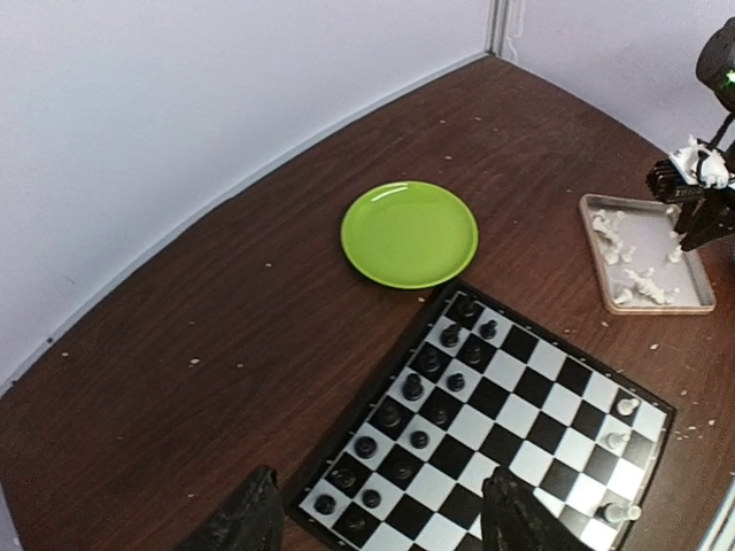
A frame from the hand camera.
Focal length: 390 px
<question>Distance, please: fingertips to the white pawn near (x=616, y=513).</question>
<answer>About 30.1 cm</answer>
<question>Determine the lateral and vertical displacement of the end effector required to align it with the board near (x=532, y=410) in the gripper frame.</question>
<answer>Right 13.6 cm; down 14.6 cm</answer>
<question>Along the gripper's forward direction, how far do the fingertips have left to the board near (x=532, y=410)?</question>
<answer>About 18.3 cm</answer>
